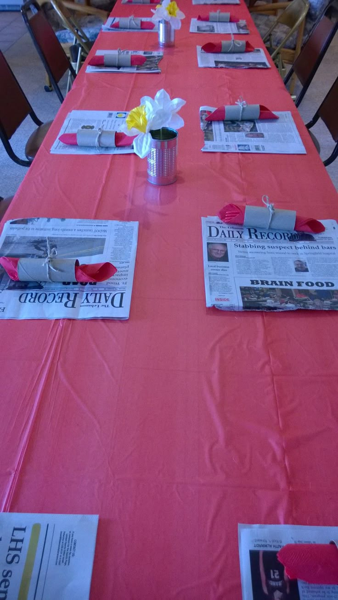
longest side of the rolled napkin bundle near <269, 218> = 8.1 in
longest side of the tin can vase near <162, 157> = 4.8 in
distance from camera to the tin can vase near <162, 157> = 46.4 in
